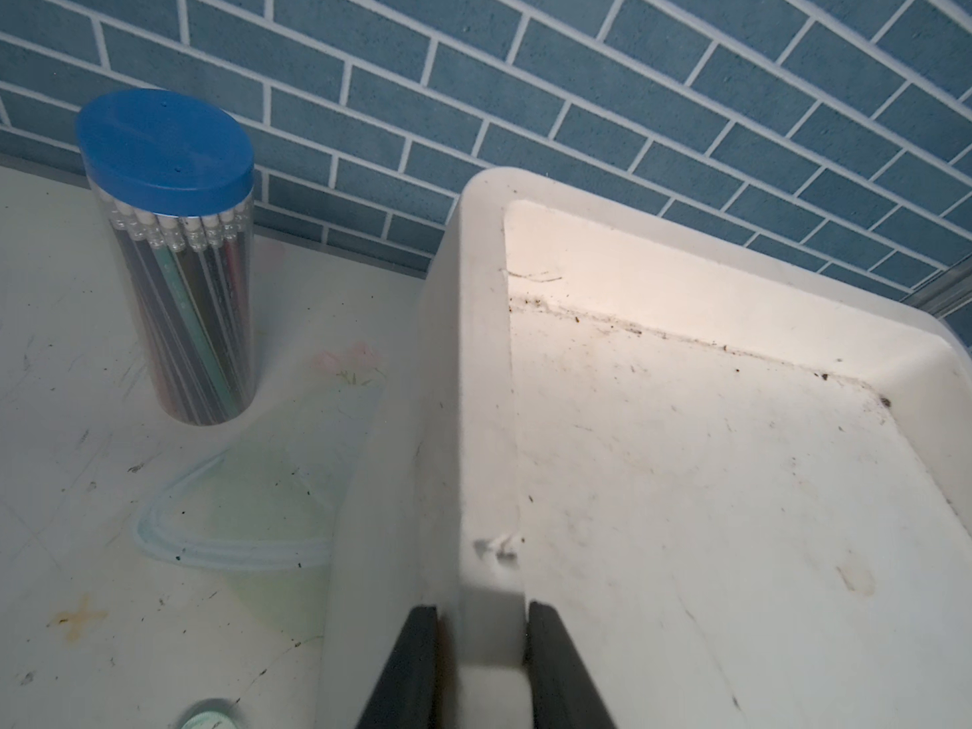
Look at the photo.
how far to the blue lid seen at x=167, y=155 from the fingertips 0.219 metres away.
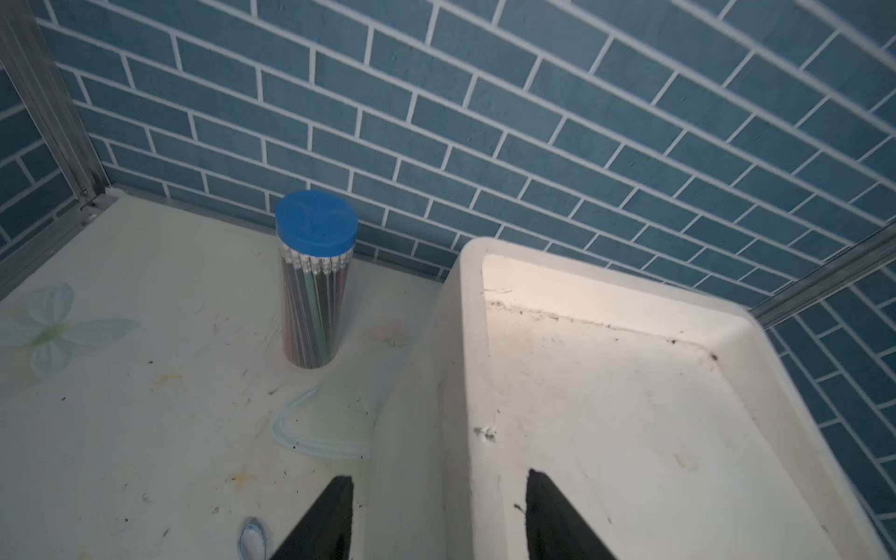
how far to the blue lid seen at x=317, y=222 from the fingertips 0.228 metres away.
